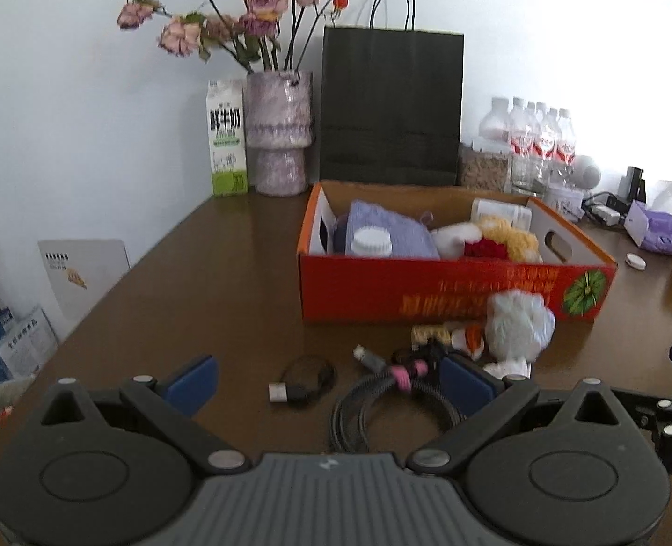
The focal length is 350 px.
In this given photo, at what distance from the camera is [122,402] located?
0.08 m

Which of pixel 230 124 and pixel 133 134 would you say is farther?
pixel 133 134

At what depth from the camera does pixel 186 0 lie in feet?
1.79

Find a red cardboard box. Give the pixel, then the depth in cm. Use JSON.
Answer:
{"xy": [427, 286], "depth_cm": 29.0}

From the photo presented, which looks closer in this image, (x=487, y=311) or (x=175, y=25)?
(x=487, y=311)

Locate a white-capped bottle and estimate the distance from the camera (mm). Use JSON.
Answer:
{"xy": [371, 242], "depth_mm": 341}

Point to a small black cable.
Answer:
[303, 382]

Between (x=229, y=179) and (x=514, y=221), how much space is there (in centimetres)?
52.5

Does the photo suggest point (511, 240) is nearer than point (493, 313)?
No

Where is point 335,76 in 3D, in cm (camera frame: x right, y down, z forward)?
(0.1, -34.7, 54.7)

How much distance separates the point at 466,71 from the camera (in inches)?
23.88

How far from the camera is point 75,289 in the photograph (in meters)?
0.95

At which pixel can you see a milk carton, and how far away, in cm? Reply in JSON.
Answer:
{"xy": [226, 138], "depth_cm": 62.0}

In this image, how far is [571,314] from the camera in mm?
306

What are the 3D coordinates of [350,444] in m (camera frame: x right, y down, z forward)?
(0.009, 0.106, 0.198)

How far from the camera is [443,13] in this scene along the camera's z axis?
0.55 metres

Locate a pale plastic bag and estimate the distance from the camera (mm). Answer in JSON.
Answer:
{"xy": [520, 325], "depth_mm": 243}

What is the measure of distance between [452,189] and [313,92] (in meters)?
0.35

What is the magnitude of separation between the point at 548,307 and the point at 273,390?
0.27m

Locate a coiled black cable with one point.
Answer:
(380, 407)

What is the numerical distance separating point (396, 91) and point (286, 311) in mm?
446

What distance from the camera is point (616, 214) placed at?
59.1 centimetres

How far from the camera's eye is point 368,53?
527 millimetres
